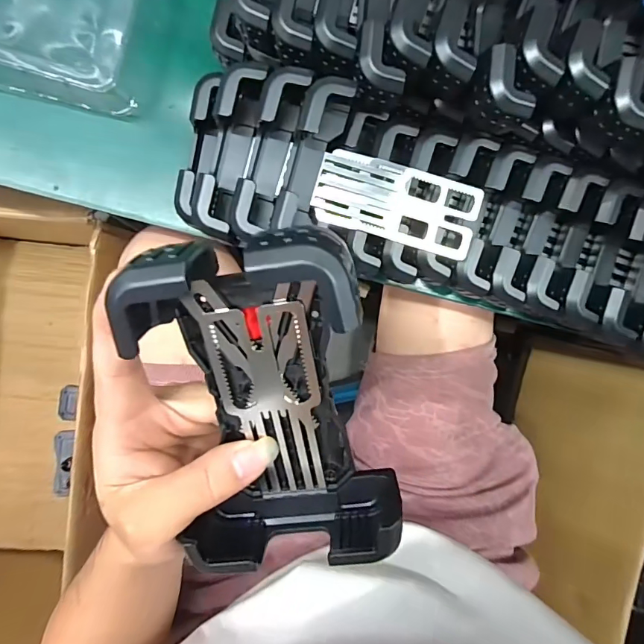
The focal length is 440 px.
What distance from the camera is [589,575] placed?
55.5cm

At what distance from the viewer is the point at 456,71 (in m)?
0.218

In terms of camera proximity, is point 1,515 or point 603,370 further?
point 1,515

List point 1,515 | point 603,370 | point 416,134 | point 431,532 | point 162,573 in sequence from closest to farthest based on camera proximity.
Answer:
1. point 416,134
2. point 162,573
3. point 431,532
4. point 603,370
5. point 1,515

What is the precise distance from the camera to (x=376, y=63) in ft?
0.721

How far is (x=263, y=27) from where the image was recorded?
23.3cm

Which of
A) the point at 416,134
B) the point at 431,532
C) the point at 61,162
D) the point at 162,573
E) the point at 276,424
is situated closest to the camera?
the point at 276,424

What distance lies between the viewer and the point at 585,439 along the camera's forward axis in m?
0.594

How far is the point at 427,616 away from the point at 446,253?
24.9 cm

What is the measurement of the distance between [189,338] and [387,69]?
167 millimetres

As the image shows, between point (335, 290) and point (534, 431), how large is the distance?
614 mm

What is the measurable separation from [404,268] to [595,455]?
1.597 feet

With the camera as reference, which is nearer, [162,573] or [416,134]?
[416,134]

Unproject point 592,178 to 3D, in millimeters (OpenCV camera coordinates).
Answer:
(167, -89, 264)

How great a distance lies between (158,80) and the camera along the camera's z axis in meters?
0.293

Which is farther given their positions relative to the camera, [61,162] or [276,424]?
[61,162]

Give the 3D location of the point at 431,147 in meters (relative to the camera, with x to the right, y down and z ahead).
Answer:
(0.066, -0.105, 0.260)

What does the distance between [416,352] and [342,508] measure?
0.705 ft

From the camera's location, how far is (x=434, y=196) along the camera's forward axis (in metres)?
0.258

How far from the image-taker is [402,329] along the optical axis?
409mm

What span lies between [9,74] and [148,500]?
10.87 inches

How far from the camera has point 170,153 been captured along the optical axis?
306 millimetres

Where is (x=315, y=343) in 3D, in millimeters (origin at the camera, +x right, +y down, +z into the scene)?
(-3, 8, 180)
